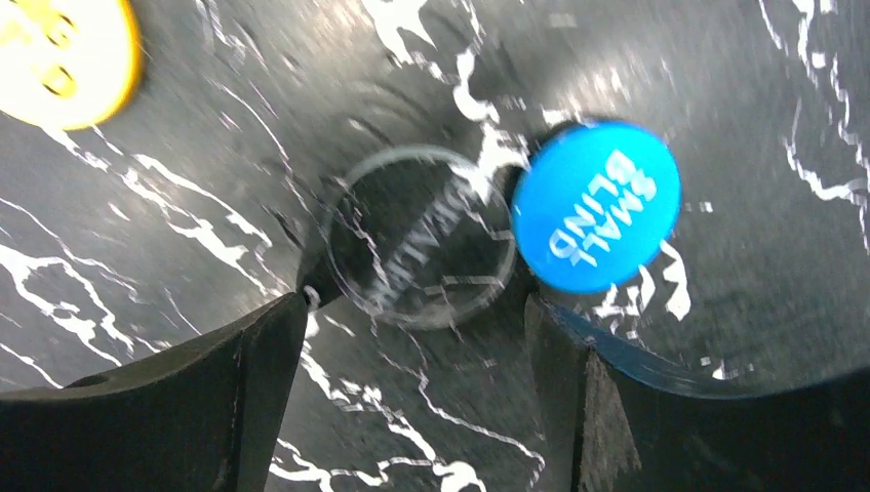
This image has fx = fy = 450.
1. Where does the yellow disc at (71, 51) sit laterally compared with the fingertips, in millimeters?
85mm left
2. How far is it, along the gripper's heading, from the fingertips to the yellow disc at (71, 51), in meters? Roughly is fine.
approximately 0.03m
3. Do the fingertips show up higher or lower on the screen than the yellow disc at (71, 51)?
lower
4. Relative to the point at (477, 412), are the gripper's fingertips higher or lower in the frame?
higher
